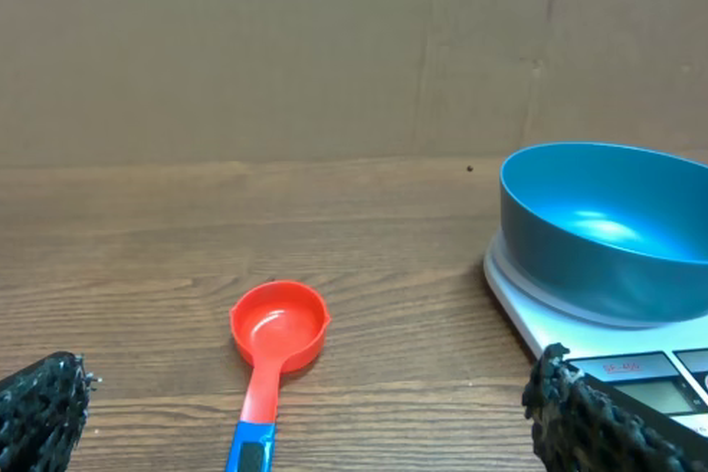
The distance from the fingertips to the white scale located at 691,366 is 12.1 inches.
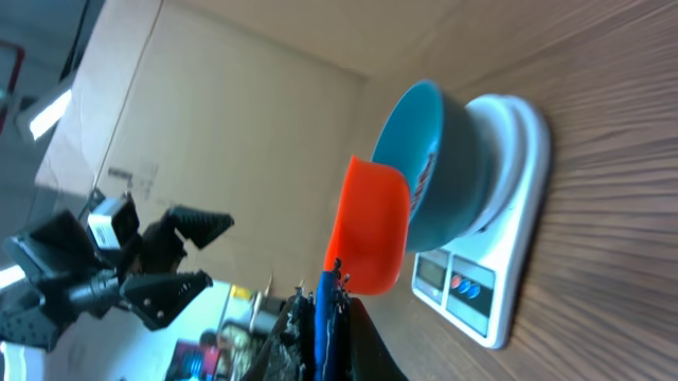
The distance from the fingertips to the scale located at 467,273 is 9.8 inches.
